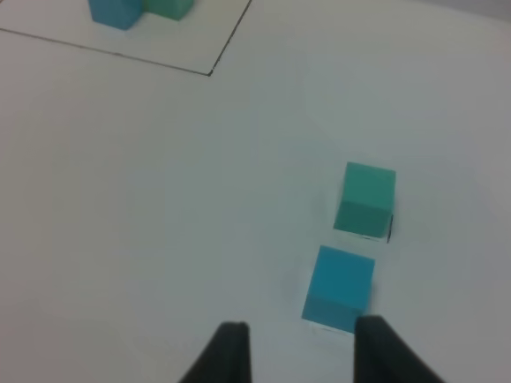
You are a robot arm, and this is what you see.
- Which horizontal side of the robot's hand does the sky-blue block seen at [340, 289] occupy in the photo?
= right
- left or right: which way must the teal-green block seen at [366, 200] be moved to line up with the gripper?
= left
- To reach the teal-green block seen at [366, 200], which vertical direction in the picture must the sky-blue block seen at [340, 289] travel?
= up
